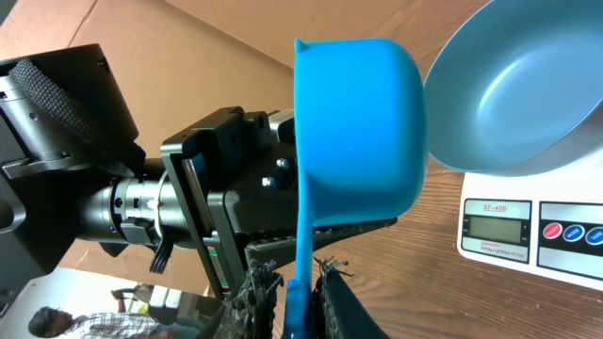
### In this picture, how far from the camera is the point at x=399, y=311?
0.390m.

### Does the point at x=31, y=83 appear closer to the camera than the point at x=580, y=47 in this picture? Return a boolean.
True

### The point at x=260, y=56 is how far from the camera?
0.967m.

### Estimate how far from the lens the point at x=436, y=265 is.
0.363m.

